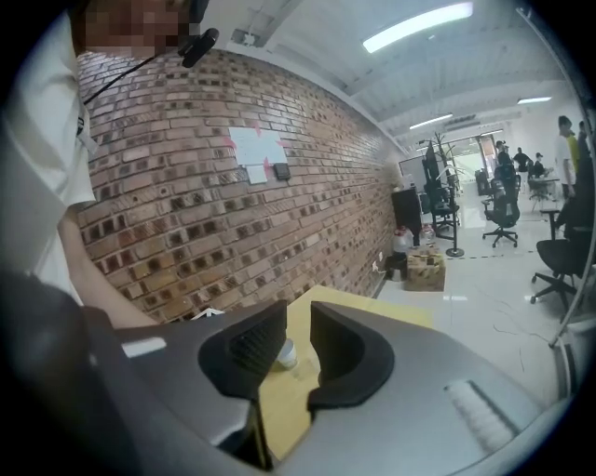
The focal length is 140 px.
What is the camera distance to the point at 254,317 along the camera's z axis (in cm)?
7.9

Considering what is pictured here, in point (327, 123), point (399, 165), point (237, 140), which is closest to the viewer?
point (237, 140)

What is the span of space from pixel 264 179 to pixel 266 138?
252 mm

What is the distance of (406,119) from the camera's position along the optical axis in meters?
2.436

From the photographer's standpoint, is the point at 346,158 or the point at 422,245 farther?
the point at 422,245

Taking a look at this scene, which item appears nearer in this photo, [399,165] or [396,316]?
[396,316]

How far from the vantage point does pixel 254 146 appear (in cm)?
63.2

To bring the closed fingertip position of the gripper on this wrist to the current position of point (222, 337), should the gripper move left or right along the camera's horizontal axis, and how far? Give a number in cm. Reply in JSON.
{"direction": "left", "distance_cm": 3.1}

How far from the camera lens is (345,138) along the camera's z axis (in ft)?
4.090

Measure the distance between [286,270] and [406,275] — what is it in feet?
5.376

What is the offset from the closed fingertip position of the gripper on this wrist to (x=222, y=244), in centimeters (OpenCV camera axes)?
(-29.9, -0.8, 41.6)

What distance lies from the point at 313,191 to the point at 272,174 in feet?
0.973

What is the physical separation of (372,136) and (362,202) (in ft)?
5.016

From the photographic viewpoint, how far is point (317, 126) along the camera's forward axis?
3.195ft

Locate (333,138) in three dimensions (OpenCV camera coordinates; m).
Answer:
(0.319, -0.857, 1.111)

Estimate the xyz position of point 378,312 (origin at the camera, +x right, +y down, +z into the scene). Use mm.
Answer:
(305, 306, 451)

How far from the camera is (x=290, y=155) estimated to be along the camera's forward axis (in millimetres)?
773

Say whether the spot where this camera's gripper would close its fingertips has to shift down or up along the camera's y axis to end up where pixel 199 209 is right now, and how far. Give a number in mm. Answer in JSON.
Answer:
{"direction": "up", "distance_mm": 142}

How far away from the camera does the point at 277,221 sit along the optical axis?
691mm

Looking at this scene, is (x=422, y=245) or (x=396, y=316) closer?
(x=396, y=316)

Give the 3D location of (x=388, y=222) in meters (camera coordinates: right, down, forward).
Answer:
(1.320, -0.148, 1.850)

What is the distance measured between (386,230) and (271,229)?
5.596 ft

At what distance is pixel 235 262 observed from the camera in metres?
0.550

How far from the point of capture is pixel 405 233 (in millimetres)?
1736

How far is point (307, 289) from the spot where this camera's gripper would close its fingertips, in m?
0.741

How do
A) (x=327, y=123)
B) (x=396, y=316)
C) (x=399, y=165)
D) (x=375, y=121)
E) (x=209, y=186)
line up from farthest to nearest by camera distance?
(x=399, y=165), (x=375, y=121), (x=327, y=123), (x=209, y=186), (x=396, y=316)

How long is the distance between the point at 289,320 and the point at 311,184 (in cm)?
77.6
